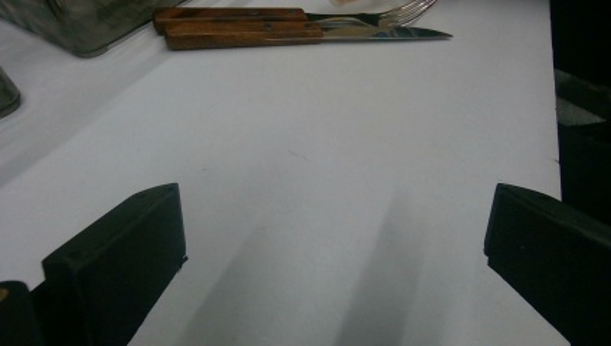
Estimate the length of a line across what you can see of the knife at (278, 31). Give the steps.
Physical size ≈ 16.8 cm
Endpoints: (164, 36), (404, 27)
Size in pixels = √((404 - 164)² + (36 - 27)²) = 240 px
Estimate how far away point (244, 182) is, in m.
0.14
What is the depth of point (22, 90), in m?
0.16
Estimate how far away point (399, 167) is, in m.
0.16
